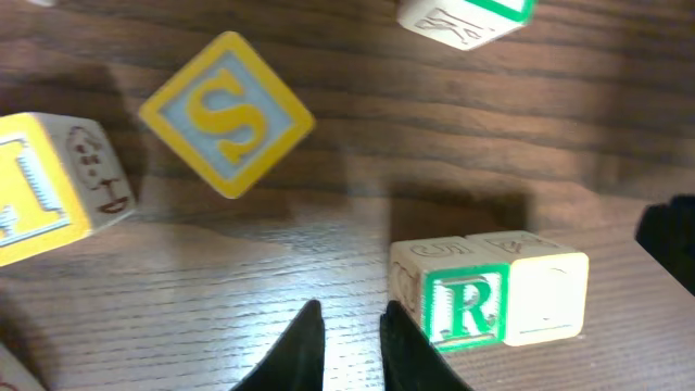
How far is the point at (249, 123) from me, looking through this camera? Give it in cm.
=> 8.6cm
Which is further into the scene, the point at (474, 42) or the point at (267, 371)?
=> the point at (474, 42)
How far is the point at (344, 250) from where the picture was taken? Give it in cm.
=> 12.8cm
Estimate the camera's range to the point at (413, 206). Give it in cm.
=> 13.2cm
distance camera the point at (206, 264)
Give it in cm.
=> 11.8cm
